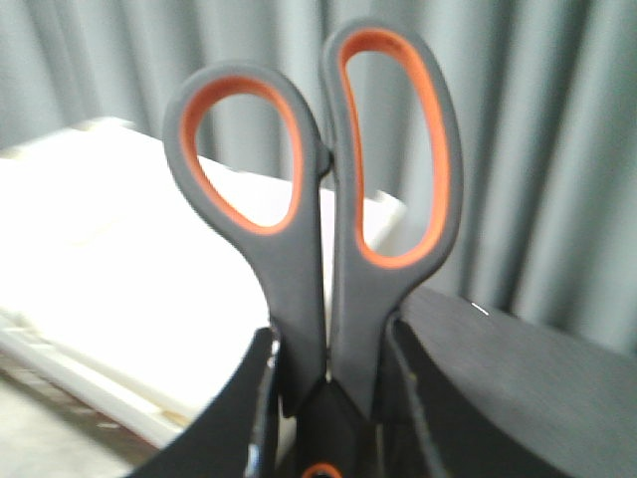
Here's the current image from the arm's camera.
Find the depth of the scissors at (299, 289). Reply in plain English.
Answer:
Close to 11.8 cm.
